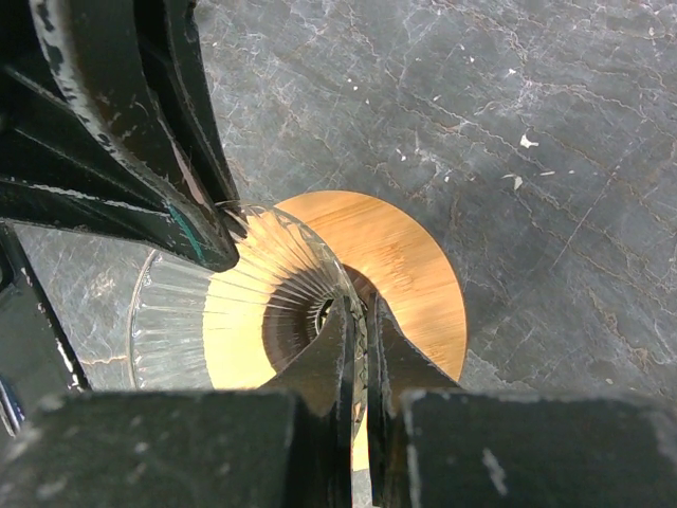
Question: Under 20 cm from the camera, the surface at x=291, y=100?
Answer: nope

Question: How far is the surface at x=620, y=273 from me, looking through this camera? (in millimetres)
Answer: 243

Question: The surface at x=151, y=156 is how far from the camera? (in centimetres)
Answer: 10.6

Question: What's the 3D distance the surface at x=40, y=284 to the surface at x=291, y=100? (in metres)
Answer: 0.252

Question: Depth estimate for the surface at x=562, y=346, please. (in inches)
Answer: 9.8

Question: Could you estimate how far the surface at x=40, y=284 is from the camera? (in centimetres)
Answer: 38.1

